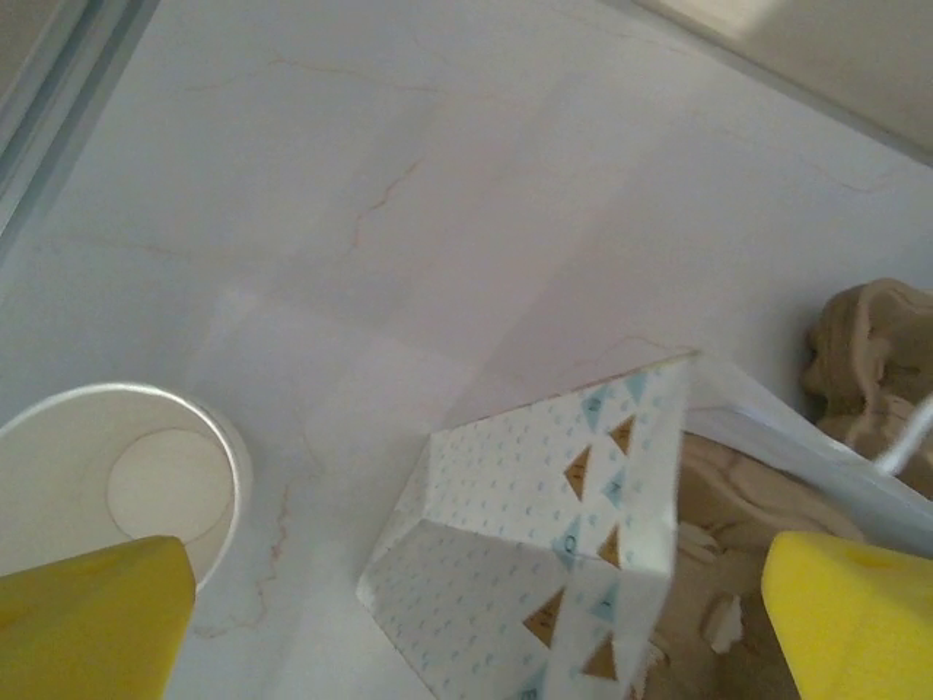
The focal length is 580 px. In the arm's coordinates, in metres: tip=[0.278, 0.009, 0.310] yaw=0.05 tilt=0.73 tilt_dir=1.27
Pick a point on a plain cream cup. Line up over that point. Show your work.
Plain cream cup: pixel (146, 481)
Going straight down, the gripper lands at: (342, 504)
Offset right in the image ≈ -0.104 m
Offset up in the image ≈ 0.014 m
Image right, in the arm's axes = (cos(yaw), sin(yaw)) = (cos(0.05), sin(0.05)) = (0.999, 0.050)
Image up, in the arm's axes = (-sin(yaw), cos(yaw)) = (-0.050, 0.999)
Move = offset right × image right + offset up × image up = -0.104 × (0.999, 0.050) + 0.014 × (-0.050, 0.999) = (-0.105, 0.009) m
Target = tip + move = (0.278, 0.009) + (-0.105, 0.009) = (0.173, 0.018) m
Distance to move = √((-0.105)² + 0.009²) = 0.105 m
Already lined up (within 0.02 m)? 0.105 ≥ 0.02, so no
